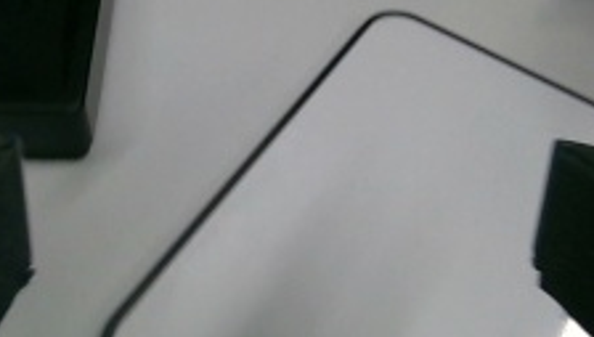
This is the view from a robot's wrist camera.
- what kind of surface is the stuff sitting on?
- It's a plain, smooth-looking surface in light grey or off-white.
- Along the viewing direction, how far away is the spot at (x=468, y=210) in centimeters? Reply in plain English.
- 21.8 centimeters, roughly.
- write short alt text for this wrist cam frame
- A blurry close-up of a white, black-edged panel with rounded corners on a pale surface, with dark gripper fingers at the sides.
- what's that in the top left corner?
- a black, box-like object
- How far is the point @ (x=27, y=19) from me, looking through this camera in centimeters? Reply in plain English.
- The camera is 20.2 centimeters from the point @ (x=27, y=19).
